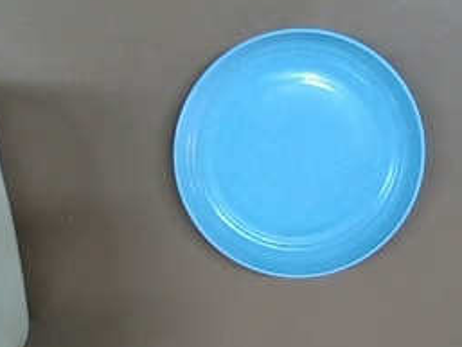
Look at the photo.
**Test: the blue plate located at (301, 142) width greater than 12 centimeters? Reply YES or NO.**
YES

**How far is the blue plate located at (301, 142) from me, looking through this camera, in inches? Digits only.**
22.3

